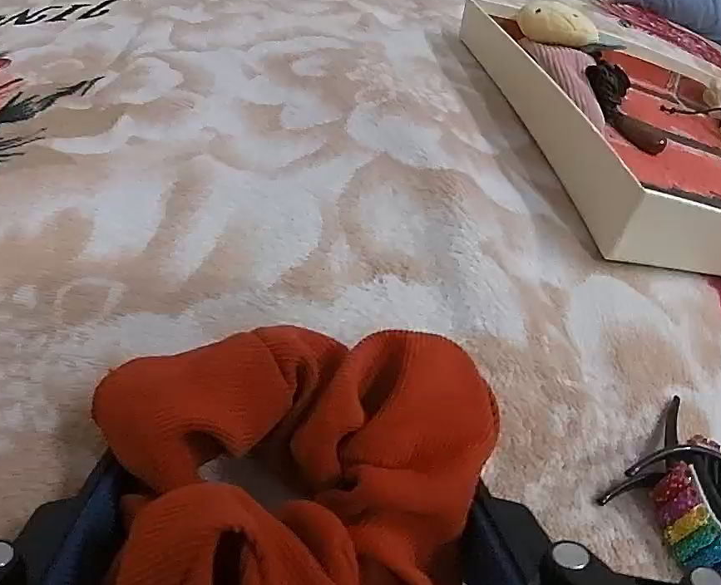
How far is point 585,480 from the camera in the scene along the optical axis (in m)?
0.12

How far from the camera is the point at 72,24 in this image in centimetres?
31.0

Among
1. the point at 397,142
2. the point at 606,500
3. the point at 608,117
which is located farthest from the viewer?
the point at 608,117

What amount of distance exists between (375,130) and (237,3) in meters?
0.22

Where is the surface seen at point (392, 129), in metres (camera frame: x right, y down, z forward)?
(0.016, -0.073, 0.222)

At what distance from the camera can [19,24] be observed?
0.32m

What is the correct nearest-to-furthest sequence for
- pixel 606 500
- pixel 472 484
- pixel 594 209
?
pixel 472 484
pixel 606 500
pixel 594 209

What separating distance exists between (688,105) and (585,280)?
1.047ft

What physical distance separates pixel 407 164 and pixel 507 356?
93 millimetres

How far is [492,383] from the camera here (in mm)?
140

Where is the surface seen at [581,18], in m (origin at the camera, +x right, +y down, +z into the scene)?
(0.153, -0.181, 0.284)

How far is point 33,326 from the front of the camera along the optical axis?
0.13 m

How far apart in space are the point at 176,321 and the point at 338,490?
7.6cm

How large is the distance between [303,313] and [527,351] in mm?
68

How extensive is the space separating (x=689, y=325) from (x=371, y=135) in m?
0.15

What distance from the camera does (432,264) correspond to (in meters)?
0.17

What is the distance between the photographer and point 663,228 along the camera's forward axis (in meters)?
0.17

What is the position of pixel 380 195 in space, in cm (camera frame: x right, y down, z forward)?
(0.8, -3.6, 18.7)

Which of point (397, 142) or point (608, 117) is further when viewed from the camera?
point (608, 117)

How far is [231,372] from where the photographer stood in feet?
0.31

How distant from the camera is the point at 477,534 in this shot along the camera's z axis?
0.09m

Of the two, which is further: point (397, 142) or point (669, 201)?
point (397, 142)
